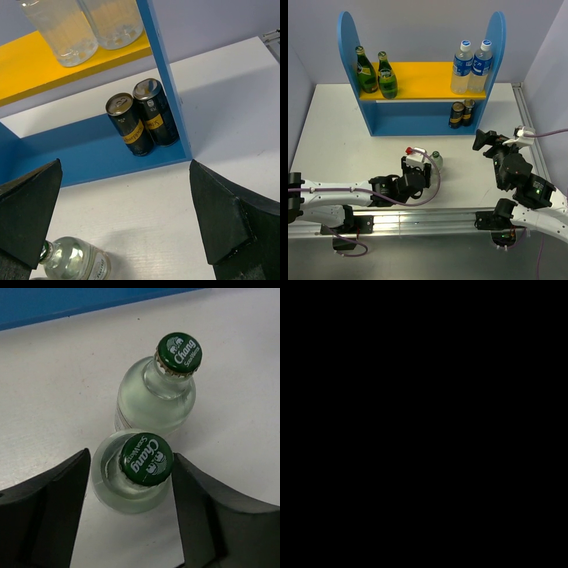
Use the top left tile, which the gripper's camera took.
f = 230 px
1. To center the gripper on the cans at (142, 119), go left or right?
Right
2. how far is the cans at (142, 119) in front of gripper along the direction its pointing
Around 0.233 metres
